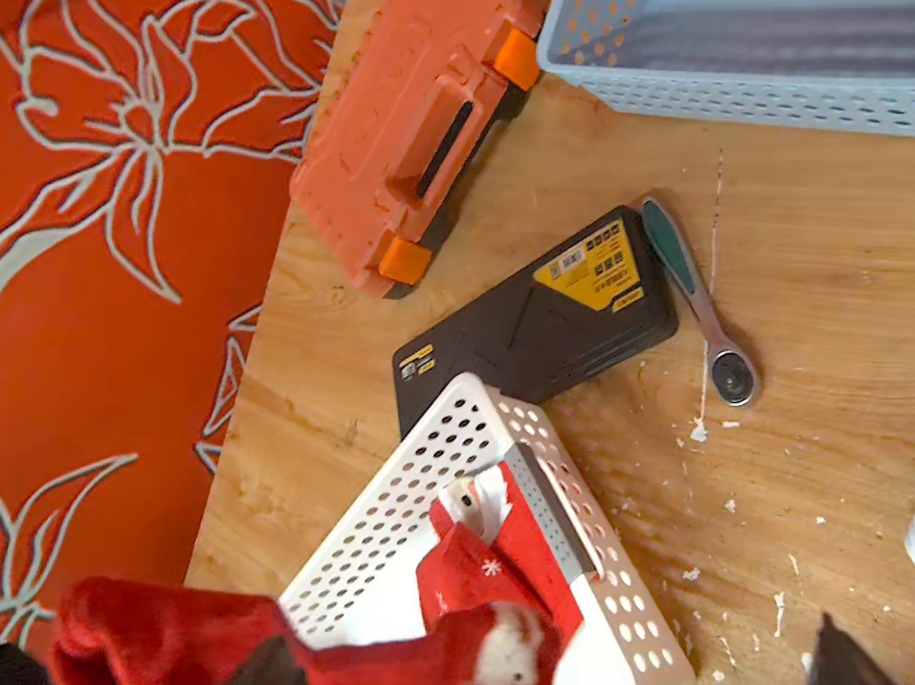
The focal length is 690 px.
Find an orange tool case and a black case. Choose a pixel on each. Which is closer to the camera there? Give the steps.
Orange tool case: at (445, 70), depth: about 56.9 cm
Black case: at (581, 311), depth: about 46.7 cm
Depths: 46.7 < 56.9
Closer: black case
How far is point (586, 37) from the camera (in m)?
0.480
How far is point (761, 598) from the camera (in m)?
0.375
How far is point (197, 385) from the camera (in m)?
0.790
